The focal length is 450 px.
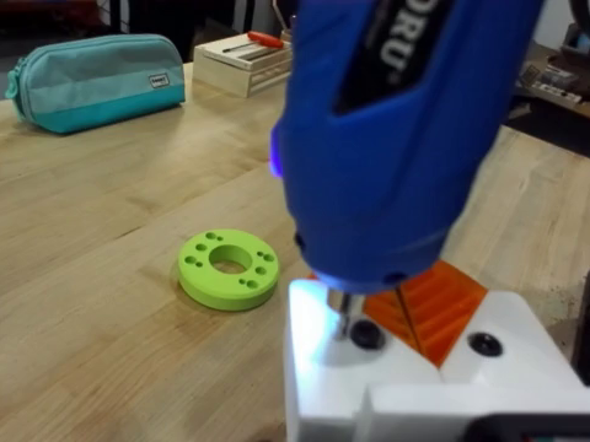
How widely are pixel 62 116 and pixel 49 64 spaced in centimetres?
5.6

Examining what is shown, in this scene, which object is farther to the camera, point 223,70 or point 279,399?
point 223,70

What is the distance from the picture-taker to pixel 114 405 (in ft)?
0.904

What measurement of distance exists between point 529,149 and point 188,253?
631mm

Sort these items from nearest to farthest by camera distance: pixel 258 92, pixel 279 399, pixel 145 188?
pixel 279 399 → pixel 145 188 → pixel 258 92

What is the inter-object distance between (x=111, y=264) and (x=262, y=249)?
128 mm

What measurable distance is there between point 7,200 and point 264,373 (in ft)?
0.954

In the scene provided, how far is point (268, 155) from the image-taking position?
0.571 metres

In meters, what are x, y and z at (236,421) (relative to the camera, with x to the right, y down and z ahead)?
(-0.038, 0.129, 0.285)

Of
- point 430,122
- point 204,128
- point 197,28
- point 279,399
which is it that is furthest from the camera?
point 197,28

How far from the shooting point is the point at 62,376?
283mm

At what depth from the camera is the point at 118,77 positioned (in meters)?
0.537

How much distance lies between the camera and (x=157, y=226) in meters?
0.419

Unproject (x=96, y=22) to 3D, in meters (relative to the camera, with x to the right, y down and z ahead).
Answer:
(-0.995, -0.995, 2.199)

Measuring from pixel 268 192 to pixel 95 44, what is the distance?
0.875 feet

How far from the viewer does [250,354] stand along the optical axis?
12.92 inches

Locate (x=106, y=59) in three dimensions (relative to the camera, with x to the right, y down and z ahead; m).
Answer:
(-0.223, -0.191, 0.519)

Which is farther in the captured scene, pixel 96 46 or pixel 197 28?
pixel 197 28

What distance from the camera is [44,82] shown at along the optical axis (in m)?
0.477

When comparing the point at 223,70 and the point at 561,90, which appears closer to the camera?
the point at 223,70

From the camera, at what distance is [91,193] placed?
1.435 ft

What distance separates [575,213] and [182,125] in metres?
0.533

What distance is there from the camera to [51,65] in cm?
47.6
